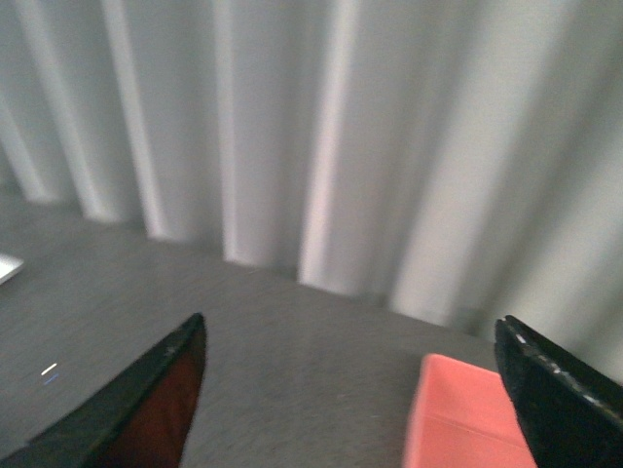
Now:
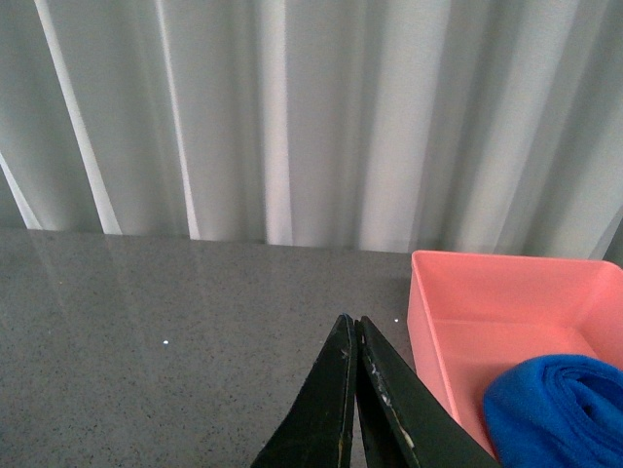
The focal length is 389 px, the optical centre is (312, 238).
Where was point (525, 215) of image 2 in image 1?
[581, 320]
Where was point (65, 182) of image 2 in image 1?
[124, 183]
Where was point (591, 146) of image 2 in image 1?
out of view
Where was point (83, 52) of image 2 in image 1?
[150, 75]
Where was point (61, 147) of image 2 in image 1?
[125, 151]
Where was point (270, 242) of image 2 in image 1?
[301, 279]
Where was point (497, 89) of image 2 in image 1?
[576, 185]
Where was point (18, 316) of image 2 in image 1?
[55, 312]
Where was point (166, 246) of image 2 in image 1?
[202, 262]
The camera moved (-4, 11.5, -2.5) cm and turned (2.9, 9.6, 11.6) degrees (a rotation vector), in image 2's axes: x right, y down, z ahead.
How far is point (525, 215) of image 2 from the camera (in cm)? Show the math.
Same point in image 1: (581, 320)
Lens distortion: small
With the camera's turn undone = (581, 320) rotated by (-2.9, -9.6, -11.6) degrees = (507, 287)
Disparity in y = 287 - 215 = 72 px
Pixels from centre = 287 - 238 = 49 px
Depth = (focal length * move down - pixels from centre * move ahead) / disparity = (389 * 11.5 - 49 * (-2.5)) / 72 = (4473.5 - (-122.5)) / 72 = 4596 / 72 = 63.8 cm
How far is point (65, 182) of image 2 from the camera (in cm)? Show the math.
Same point in image 1: (124, 183)
Lens distortion: small
With the camera's turn undone = (124, 183) rotated by (-2.9, -9.6, -11.6) degrees = (31, 248)
Disparity in y = 248 - 182 = 66 px
Pixels from centre = 248 - 238 = 10 px
Depth = (focal length * move down - pixels from centre * move ahead) / disparity = (389 * 11.5 - 10 * (-2.5)) / 66 = (4473.5 - (-25)) / 66 = 4498.5 / 66 = 68.2 cm
